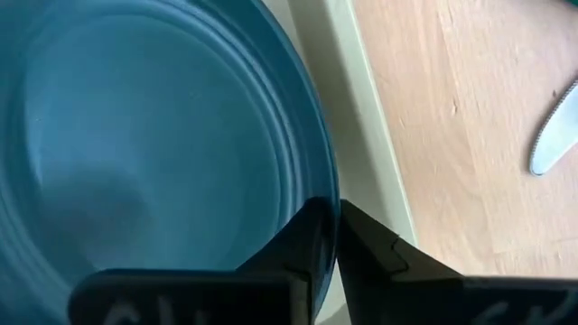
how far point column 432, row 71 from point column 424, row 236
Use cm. 7.4 cm
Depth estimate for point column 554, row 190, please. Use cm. 12.6 cm
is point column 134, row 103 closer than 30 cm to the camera yes
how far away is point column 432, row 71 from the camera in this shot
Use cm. 12.5 cm
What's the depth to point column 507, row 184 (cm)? 12.8 cm
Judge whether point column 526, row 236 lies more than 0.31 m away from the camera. no
